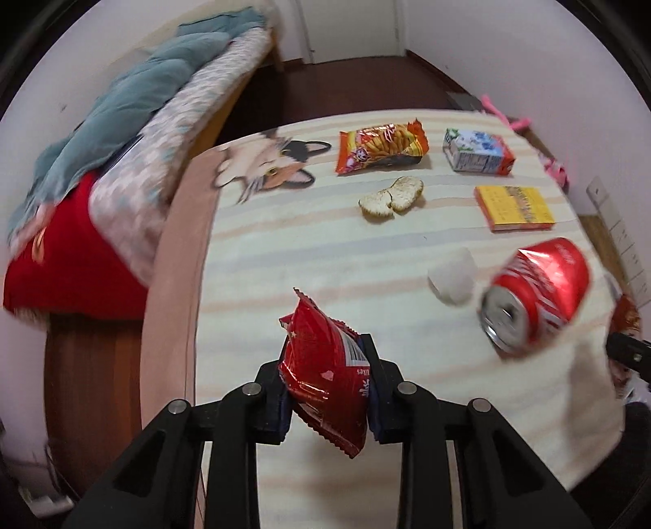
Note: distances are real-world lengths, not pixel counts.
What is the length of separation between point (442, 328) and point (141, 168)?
0.483 m

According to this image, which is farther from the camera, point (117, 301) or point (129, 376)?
point (129, 376)

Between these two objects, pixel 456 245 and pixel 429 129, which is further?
pixel 429 129

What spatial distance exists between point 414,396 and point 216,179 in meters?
0.345

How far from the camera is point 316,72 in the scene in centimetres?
144.6

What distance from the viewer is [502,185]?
23.5 cm

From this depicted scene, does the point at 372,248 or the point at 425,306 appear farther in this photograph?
the point at 372,248

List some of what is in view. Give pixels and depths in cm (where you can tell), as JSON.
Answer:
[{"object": "bed", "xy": [81, 163]}, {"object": "clear cup", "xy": [451, 276]}, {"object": "red soda can", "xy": [537, 293], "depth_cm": 12.7}, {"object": "milk carton", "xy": [478, 152], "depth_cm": 22.1}, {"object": "yellow box", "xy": [514, 207], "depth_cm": 20.6}, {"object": "red snack packet", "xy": [326, 379], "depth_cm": 8.0}]

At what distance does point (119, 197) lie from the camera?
0.961 feet

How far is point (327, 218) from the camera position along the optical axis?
0.245 meters

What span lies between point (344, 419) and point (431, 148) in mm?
319

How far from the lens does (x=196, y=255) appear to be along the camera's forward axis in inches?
9.91

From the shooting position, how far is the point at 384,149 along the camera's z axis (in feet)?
0.801

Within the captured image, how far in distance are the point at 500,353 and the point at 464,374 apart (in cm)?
3.9

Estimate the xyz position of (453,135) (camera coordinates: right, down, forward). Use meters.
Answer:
(0.151, -0.168, 0.234)

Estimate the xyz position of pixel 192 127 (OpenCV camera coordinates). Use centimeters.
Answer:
(-27.4, -30.3, 38.7)

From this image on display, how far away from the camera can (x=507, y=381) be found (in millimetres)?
154

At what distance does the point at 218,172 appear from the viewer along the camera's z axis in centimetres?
31.3
